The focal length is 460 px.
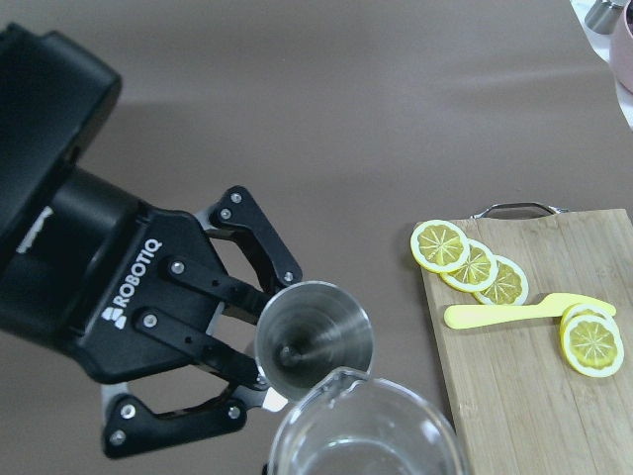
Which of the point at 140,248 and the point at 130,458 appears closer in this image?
the point at 140,248

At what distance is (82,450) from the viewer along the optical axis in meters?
0.374

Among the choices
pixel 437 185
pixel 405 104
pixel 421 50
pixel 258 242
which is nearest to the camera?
pixel 258 242

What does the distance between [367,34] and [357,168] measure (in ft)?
0.716

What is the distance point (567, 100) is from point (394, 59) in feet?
0.747

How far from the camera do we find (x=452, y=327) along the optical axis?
42.1 centimetres

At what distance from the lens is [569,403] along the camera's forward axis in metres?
0.403

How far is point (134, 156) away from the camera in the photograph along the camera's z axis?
50.1cm

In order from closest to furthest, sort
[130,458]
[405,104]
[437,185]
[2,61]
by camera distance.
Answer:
1. [2,61]
2. [130,458]
3. [437,185]
4. [405,104]

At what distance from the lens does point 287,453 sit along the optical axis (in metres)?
0.129

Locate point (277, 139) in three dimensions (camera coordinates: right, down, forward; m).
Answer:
(-0.046, -0.112, 0.526)

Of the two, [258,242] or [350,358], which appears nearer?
[350,358]

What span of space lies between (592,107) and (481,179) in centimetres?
20.3

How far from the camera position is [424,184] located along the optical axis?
51.4cm

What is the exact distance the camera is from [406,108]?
0.561 metres

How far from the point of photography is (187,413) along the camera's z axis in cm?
17.6

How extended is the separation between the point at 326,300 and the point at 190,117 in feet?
1.386

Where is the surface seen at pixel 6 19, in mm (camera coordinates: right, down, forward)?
(-395, -275, 576)

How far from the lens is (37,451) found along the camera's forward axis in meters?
0.371

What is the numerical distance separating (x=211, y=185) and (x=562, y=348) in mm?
381

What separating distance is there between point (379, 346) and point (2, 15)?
0.617m

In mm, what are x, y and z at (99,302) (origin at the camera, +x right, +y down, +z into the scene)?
(-81, 25, 170)

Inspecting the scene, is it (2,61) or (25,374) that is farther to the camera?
(25,374)
